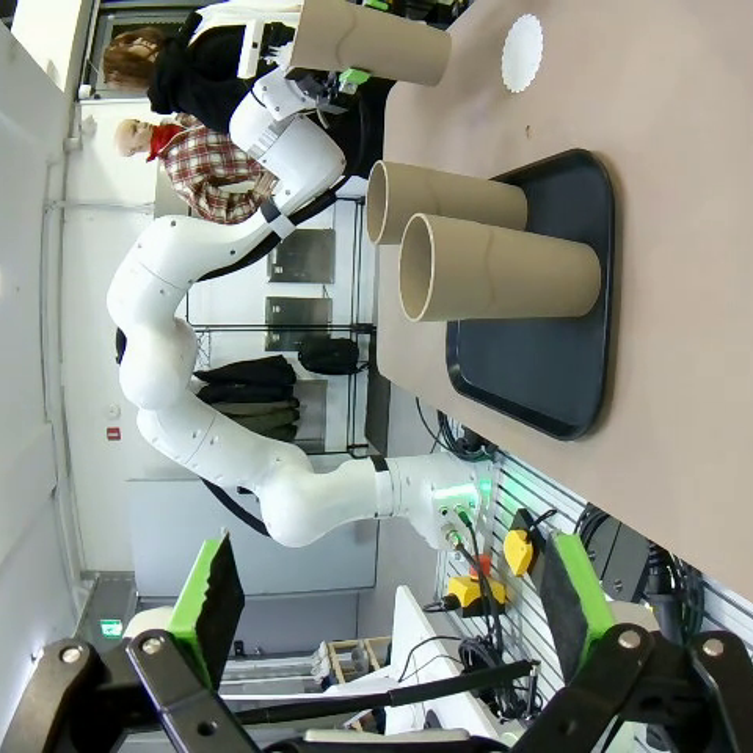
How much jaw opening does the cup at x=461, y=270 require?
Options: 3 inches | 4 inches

3 inches

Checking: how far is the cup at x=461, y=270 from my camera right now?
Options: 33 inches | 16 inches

16 inches

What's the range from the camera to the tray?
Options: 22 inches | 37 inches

22 inches

